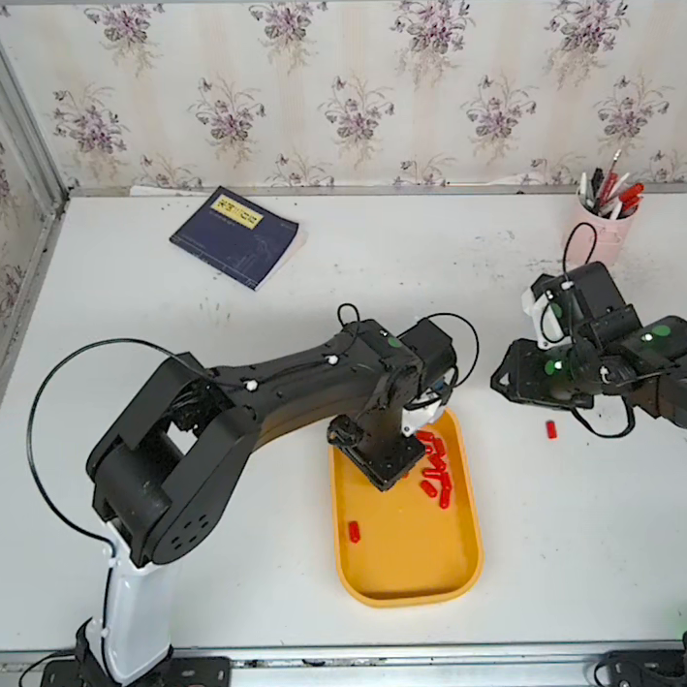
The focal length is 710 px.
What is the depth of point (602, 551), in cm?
85.2
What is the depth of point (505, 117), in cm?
117.2
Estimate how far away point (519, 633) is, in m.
0.79
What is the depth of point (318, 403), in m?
0.59
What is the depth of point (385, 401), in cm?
68.1
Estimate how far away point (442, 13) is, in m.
1.03
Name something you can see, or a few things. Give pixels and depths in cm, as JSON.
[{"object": "dark blue notebook", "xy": [251, 242], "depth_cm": 114.3}, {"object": "red pens in cup", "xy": [608, 192], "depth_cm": 108.6}]
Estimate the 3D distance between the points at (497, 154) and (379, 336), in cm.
64.0
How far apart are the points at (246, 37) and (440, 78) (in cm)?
30.3
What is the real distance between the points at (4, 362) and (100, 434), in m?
0.64
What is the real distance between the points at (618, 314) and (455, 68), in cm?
56.7
